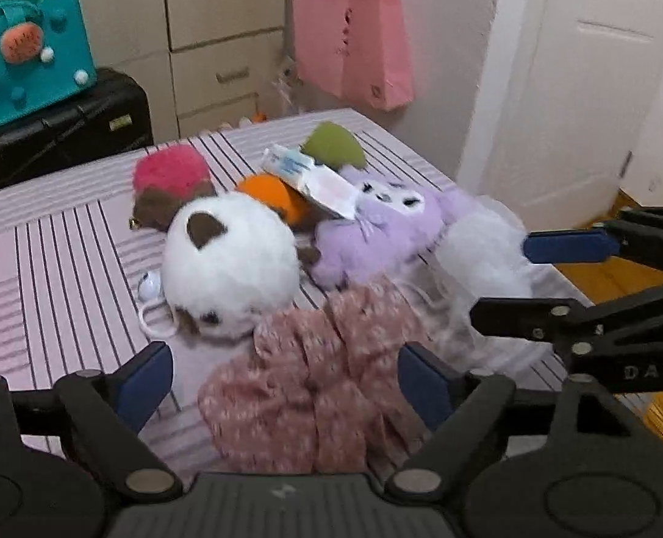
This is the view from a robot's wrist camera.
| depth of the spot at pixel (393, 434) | 0.191 m. |
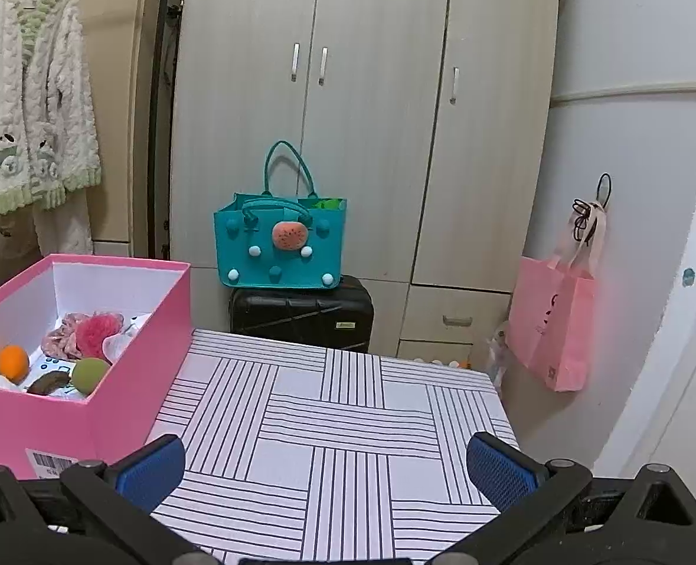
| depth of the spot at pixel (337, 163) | 1.126 m. |
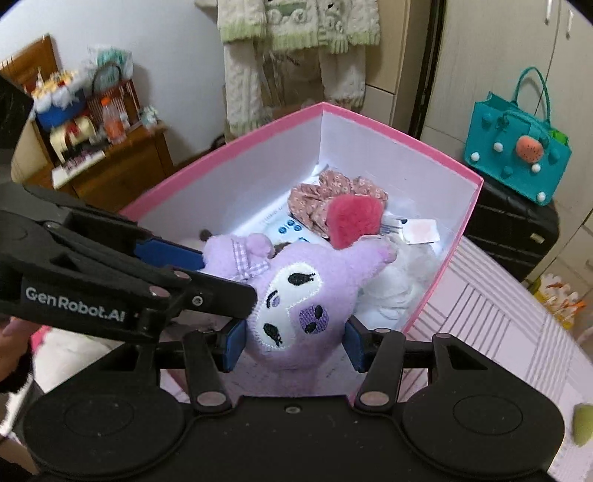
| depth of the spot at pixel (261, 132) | 0.245 m. |
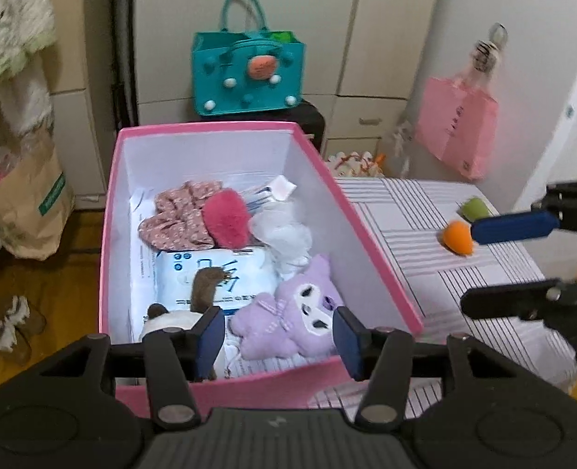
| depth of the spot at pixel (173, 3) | 0.745 m. |
